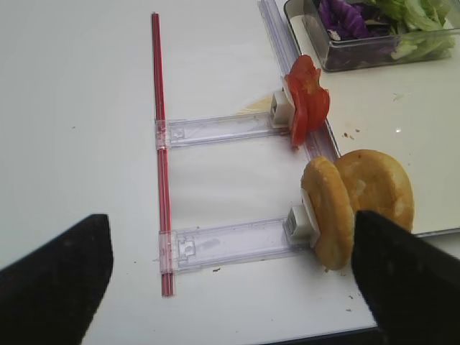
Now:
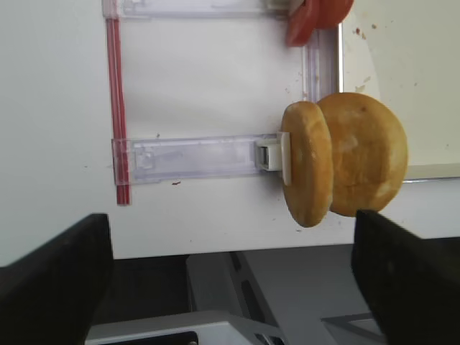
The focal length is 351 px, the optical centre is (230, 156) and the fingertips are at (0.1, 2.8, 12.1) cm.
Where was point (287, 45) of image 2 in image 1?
[293, 151]
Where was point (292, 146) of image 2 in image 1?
[312, 200]
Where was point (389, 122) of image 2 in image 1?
[381, 155]
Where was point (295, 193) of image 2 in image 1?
[325, 238]
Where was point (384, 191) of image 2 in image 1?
[400, 209]
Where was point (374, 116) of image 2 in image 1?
[368, 156]
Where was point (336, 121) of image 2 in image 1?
[344, 176]
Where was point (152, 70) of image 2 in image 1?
[192, 179]
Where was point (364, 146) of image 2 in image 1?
[371, 182]
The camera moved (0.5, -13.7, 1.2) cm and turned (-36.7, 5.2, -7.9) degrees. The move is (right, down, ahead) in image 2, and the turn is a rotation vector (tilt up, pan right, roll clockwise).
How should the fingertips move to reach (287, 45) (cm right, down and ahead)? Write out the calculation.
Same point in image 1: (293, 151)
Lens distortion: small
Without the rotation = (293, 151) rotated by (36.7, -5.2, 7.9) degrees = (289, -101)
Shift in y = -101 − 45 = -146 px
Pixels from centre = -101 − 156 = -257 px
Depth = (focal length × move down − pixels from centre × move ahead) / shift = (351 × (-13.7) − (-257) × 1.2) / (-146) = (-4808.7 − (-308.4)) / (-146) = -4500.3 / (-146) = 30.8 cm
Right of the camera ≈ 4.9 cm
Down from the camera ≈ -9.6 cm
From the fingertips = (right, down, depth) − fingertips = (4.9, -9.6, 30.8) − (0.1, 2.8, 12.1) = (4.8, -12.4, 18.7) cm
Between the fingers? no
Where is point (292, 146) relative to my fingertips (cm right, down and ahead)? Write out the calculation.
Same point in image 1: (312, 200)
Lens distortion: small
Without the rotation = (312, 200) rotated by (36.7, -5.2, 7.9) degrees = (296, -30)
Shift in y = -30 − 146 = -176 px
Pixels from centre = -30 − 156 = -186 px
Depth = (focal length × move down − pixels from centre × move ahead) / shift = (351 × (-13.7) − (-186) × 1.2) / (-176) = (-4808.7 − (-223.2)) / (-176) = -4585.5 / (-176) = 26.1 cm
Right of the camera = (x − centre x) × depth / focal length = (292 − 230) × 26.1 / 351 = 4.6 cm
Down from the camera = (y − centre y) × depth / focal length = (146 − 156) × 26.1 / 351 = -0.7 cm
From the fingertips = (right, down, depth) − fingertips = (4.6, -0.7, 26.1) − (0.1, 2.8, 12.1) = (4.5, -3.5, 14.0) cm
Between the fingers? no
